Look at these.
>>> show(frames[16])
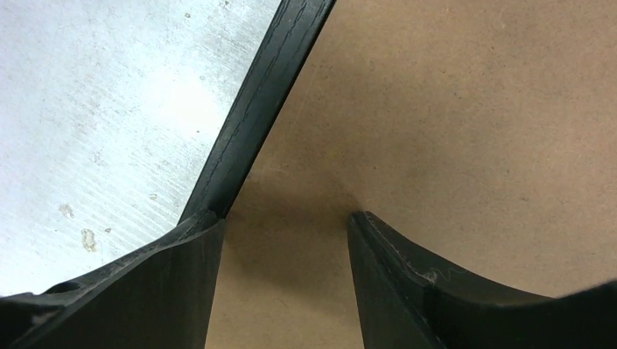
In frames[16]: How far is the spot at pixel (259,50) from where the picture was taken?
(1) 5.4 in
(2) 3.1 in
1
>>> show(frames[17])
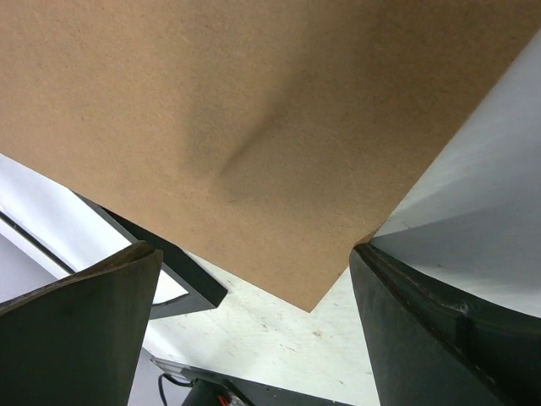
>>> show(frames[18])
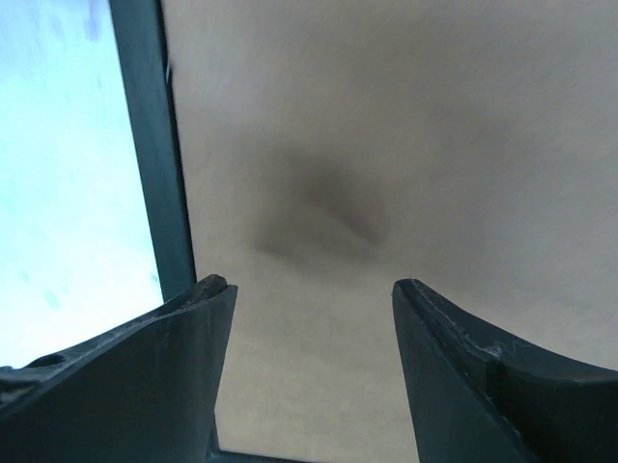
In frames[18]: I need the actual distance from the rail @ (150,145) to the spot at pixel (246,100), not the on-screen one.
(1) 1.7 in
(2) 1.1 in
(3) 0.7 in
1
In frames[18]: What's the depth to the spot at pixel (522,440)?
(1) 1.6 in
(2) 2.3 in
2
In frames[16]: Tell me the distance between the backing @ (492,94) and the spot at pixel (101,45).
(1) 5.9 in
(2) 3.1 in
1
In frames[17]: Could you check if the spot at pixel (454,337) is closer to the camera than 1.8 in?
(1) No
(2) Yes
1
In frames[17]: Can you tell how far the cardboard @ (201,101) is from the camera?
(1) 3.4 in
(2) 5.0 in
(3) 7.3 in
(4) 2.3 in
2
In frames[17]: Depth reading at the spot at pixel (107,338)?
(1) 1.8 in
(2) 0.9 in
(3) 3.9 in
3
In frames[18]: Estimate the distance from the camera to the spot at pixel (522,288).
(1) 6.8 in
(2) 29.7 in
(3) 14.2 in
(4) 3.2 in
1
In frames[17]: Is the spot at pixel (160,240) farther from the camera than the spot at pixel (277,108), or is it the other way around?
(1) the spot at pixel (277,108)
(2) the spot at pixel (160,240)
2
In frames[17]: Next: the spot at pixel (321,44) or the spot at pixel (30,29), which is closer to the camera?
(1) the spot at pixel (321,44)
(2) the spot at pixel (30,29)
1
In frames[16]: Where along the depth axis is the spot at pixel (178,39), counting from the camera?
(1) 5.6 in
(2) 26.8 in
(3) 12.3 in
1
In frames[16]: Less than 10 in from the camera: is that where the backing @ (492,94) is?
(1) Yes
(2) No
1
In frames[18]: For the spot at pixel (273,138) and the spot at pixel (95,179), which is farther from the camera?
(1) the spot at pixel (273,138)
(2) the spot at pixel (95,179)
2
